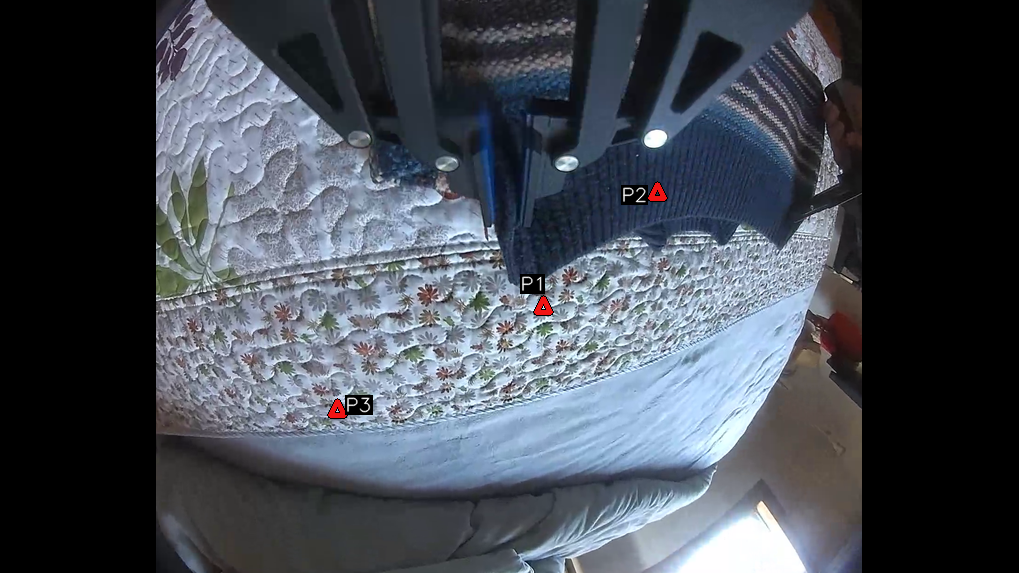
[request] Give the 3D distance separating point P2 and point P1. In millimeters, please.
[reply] It's about 117mm.
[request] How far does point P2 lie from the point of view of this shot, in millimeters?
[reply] Close to 171mm.
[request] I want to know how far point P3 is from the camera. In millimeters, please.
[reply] Maybe 182mm.
